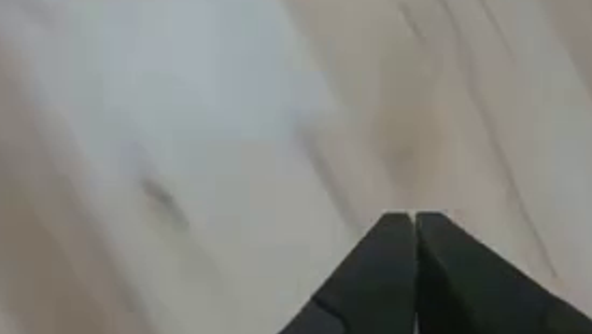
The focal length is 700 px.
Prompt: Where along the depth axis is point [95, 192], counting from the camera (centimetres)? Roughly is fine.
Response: Roughly 23 centimetres.

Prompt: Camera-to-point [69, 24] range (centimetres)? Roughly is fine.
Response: Roughly 23 centimetres.

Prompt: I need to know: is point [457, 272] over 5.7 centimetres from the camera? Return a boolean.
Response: True

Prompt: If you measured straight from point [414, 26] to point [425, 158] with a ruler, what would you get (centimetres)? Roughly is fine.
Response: Roughly 5 centimetres.

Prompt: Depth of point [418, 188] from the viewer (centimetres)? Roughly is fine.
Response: Roughly 27 centimetres.

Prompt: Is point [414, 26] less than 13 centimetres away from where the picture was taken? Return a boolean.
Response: False

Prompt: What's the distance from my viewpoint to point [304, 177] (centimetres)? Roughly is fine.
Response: Roughly 26 centimetres.

